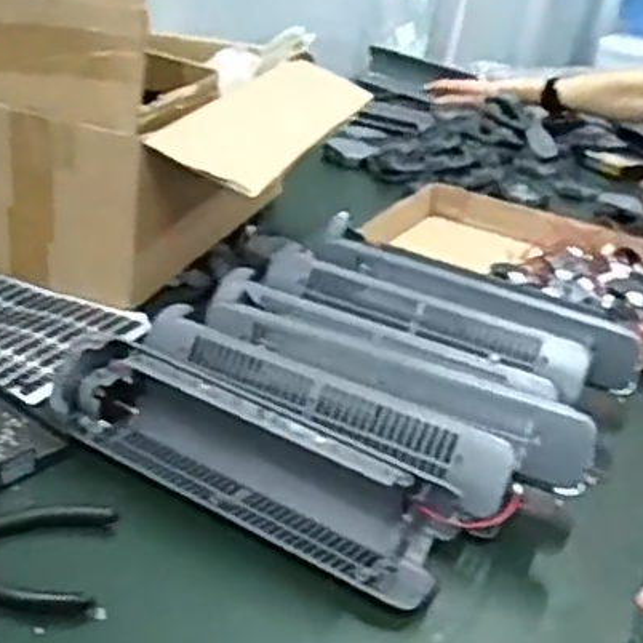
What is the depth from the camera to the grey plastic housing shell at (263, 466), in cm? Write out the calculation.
Opposite edges: (53, 377), (435, 579)
Physical size parallel to the image plane: about 31.0 cm
Size in pixels = sqrt((435 - 53)^2 + (579 - 377)^2) = 432 px
Focal length: about 950 px
Distance = focal length * physical size / size in pixels = 950 * 31.0 / 432 = 68.2 cm
